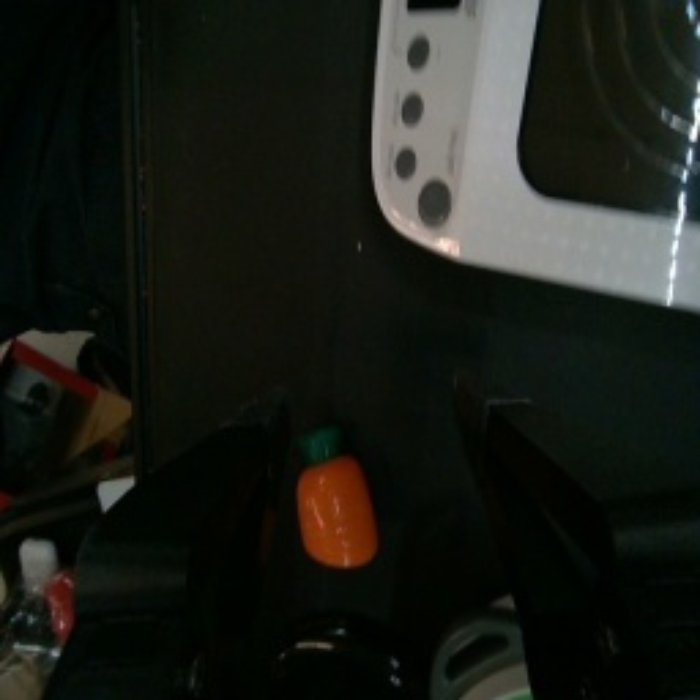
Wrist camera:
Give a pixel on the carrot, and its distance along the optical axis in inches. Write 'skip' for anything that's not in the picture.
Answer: column 334, row 512, 7.4 inches
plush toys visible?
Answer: nope
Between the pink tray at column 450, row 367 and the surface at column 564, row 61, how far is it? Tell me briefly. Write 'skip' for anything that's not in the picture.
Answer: skip
